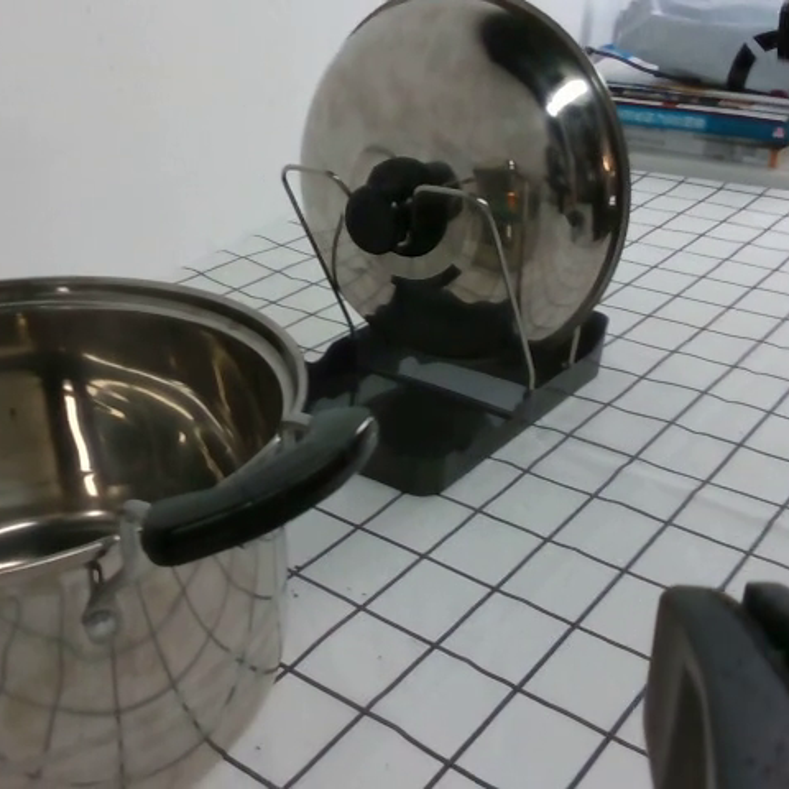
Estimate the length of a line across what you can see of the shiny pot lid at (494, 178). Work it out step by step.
Real size: about 18.0 cm
Edge pixels: (303, 178), (628, 178)
Size in the image = 628 - 303 = 325 px
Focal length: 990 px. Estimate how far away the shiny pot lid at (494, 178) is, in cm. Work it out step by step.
Depth = focal length * real size / size in the image = 990 * 18.0 / 325 = 54.8 cm
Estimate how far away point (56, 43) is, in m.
0.67
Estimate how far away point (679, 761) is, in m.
0.10
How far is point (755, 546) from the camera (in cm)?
48.8
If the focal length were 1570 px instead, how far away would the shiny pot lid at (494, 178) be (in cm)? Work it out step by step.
Depth = focal length * real size / size in the image = 1570 * 18.0 / 325 = 87.0 cm
